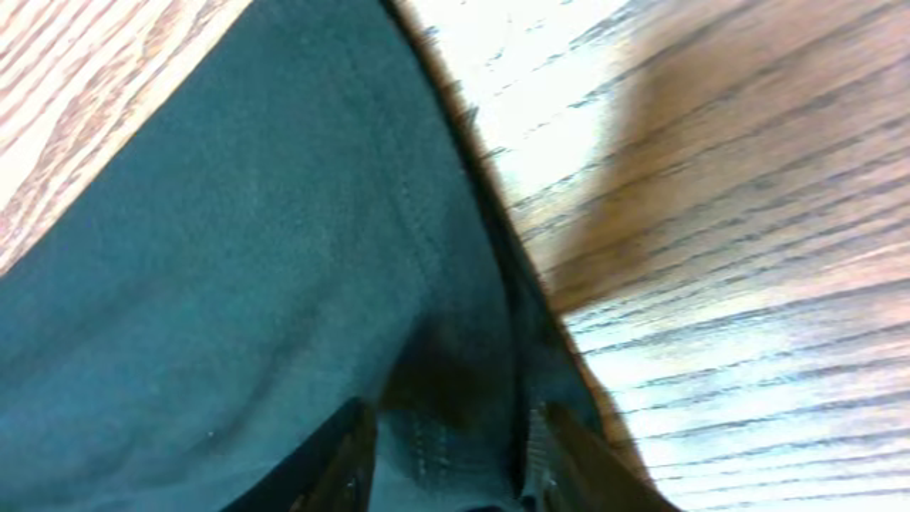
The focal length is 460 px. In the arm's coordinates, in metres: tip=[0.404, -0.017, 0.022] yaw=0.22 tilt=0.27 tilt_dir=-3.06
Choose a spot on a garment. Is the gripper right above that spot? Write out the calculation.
Garment: at (279, 272)
Spot straight below the gripper: (478, 354)
Gap right in the picture: about -0.058 m
Gap up in the picture: about 0.015 m
Picture right, in the arm's axes = (cos(yaw), sin(yaw)) = (cos(0.22), sin(0.22)) = (0.976, 0.218)
Picture up, in the arm's axes = (-sin(yaw), cos(yaw)) = (-0.218, 0.976)
Move = gap right * picture right + gap up * picture up = -0.058 * (0.976, 0.218) + 0.015 * (-0.218, 0.976) = (-0.060, 0.002) m
Target = tip + move = (0.404, -0.017) + (-0.060, 0.002) = (0.344, -0.015) m
Distance to move = sqrt((-0.060)^2 + 0.002^2) = 0.060 m
Lined up (within 0.02 m)? 0.060 >= 0.02, so no
